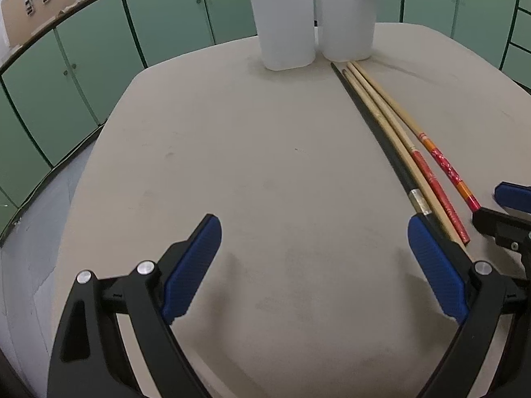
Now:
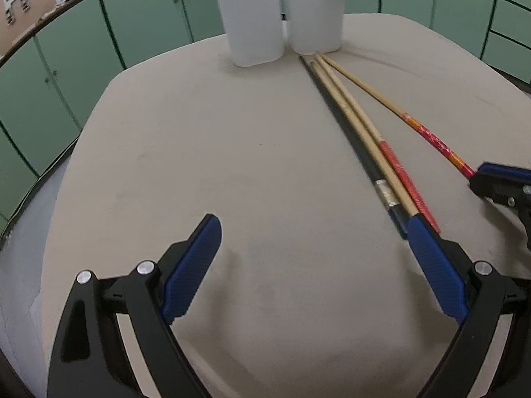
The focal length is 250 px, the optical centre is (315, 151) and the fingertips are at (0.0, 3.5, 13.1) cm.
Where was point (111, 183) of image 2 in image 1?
[137, 181]
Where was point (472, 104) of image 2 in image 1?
[498, 118]
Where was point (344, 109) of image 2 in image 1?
[378, 118]
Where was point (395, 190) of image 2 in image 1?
[428, 199]
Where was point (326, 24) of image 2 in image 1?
[357, 32]
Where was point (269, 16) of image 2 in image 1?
[302, 21]
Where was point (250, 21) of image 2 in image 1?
[284, 25]
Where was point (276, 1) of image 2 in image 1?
[309, 7]
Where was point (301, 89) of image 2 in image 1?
[333, 96]
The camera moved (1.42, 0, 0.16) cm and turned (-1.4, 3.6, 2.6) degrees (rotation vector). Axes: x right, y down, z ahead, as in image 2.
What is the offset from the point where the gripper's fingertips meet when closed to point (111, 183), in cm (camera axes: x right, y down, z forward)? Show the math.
Same point in image 1: (137, 181)
Lens distortion: too large to triangulate
Depth: about 16.6 cm
Right of the camera: about -18.1 cm
Down from the camera: about 2.8 cm
From the fingertips = (right, down, depth) - fingertips = (-18.1, 2.8, 16.6) - (0.0, 3.5, 13.1) = (-18.1, -0.7, 3.5) cm
Would closing now pinch that exact spot? no
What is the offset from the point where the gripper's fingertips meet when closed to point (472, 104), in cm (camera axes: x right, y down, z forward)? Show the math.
Same point in image 1: (498, 118)
Lens distortion: too large to triangulate
Depth: about 21.5 cm
Right of the camera: about 16.1 cm
Down from the camera: about -4.9 cm
From the fingertips = (right, down, depth) - fingertips = (16.1, -4.9, 21.5) - (0.0, 3.5, 13.1) = (16.1, -8.4, 8.4) cm
Would closing now pinch that exact spot? no
